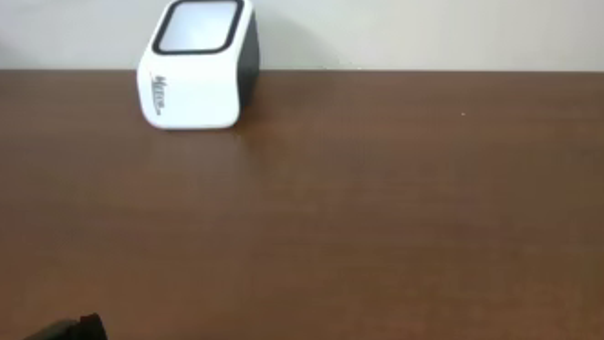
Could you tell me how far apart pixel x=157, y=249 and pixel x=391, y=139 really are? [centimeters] about 20.7 centimeters
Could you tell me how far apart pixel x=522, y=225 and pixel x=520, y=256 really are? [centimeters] about 3.1 centimeters
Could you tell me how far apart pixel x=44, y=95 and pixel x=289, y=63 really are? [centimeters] about 25.9 centimeters
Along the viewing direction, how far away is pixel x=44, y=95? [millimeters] about 663 millimeters
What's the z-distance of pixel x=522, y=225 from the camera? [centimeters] about 37.9 centimeters
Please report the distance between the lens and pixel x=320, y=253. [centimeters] about 38.4 centimeters
